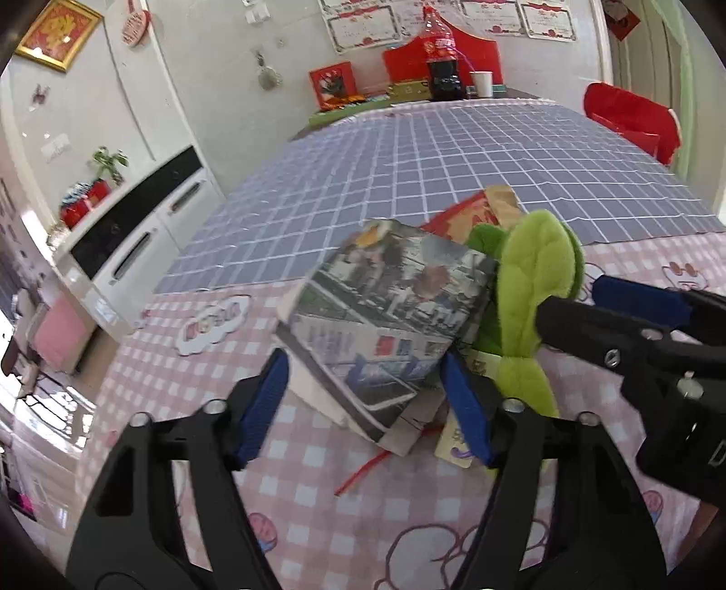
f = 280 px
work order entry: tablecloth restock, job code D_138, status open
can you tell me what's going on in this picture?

a black gripper with blue pads is over a table with a pink checked cloth, near a crumpled printed packet and a green plush-looking item, with a cola bottle and a cup further back.

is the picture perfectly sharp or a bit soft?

a bit soft and grainy

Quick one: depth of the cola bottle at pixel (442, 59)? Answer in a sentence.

The scene depth at the cola bottle at pixel (442, 59) is 0.638 meters.

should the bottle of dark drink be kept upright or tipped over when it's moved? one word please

upright

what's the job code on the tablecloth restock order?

the job code is D_138.

